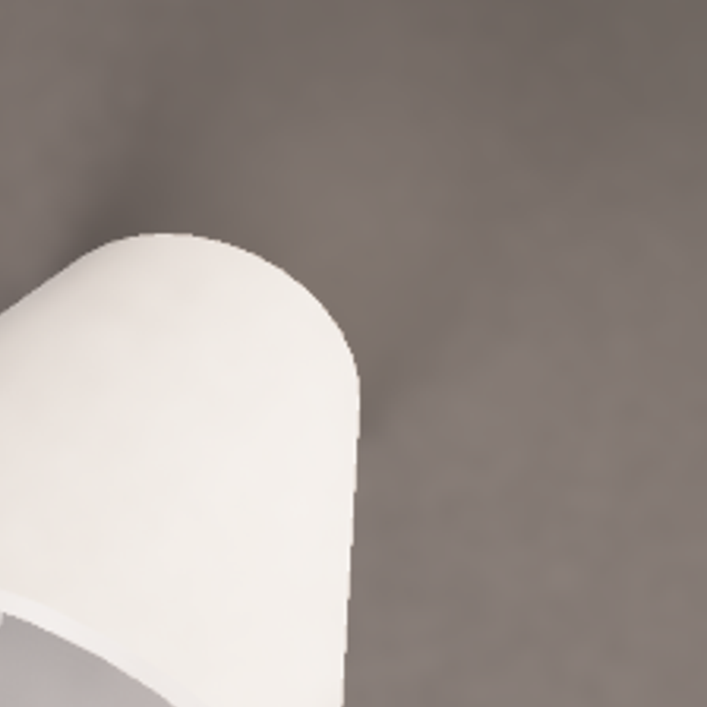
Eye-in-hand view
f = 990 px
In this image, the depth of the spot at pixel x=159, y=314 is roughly 6 inches.
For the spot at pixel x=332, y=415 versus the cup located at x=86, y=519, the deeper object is the spot at pixel x=332, y=415.
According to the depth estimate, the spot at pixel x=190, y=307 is 6 inches from the camera.
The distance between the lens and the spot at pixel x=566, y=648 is 8 inches.
